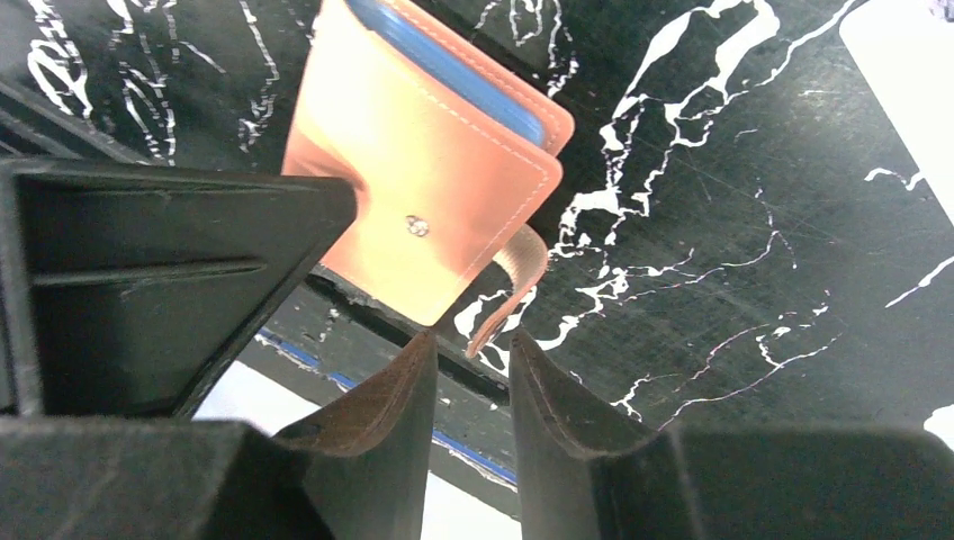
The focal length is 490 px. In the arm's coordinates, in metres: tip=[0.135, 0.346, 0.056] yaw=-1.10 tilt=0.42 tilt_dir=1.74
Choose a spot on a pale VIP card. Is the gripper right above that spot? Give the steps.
Pale VIP card: at (896, 30)
Spot straight below the gripper: (509, 267)
Offset right in the image ≈ 0.075 m
Offset up in the image ≈ 0.086 m
Image right, in the arm's axes = (cos(yaw), sin(yaw)) = (cos(-1.10), sin(-1.10)) = (0.454, -0.891)
Image up, in the arm's axes = (-sin(yaw), cos(yaw)) = (0.891, 0.454)
Move = offset right × image right + offset up × image up = 0.075 × (0.454, -0.891) + 0.086 × (0.891, 0.454) = (0.111, -0.028) m
Target = tip + move = (0.135, 0.346) + (0.111, -0.028) = (0.246, 0.318) m
Distance to move = √(0.111² + (-0.028)²) = 0.114 m
Lined up (within 0.02 m)? 0.114 ≥ 0.02, so no
